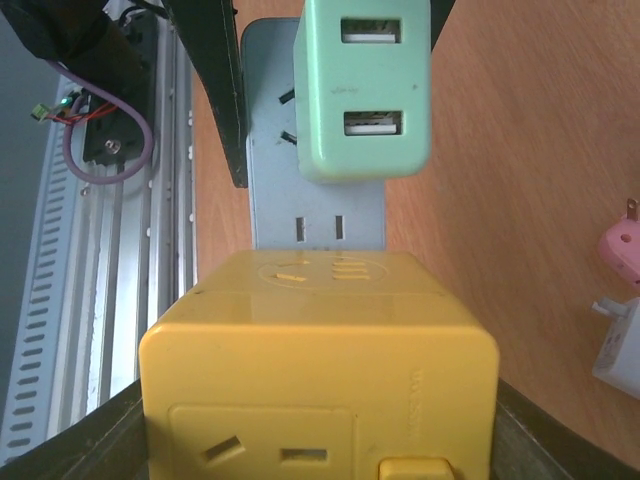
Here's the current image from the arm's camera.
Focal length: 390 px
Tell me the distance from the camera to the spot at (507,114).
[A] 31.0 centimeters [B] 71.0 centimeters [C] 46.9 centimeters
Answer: A
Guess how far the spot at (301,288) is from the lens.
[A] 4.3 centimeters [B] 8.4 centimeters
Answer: B
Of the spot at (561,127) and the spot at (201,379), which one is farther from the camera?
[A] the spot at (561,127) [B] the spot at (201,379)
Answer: A
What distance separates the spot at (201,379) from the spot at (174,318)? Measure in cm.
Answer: 1.1 centimeters
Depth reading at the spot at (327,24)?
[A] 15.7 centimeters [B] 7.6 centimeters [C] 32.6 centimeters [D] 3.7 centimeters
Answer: B
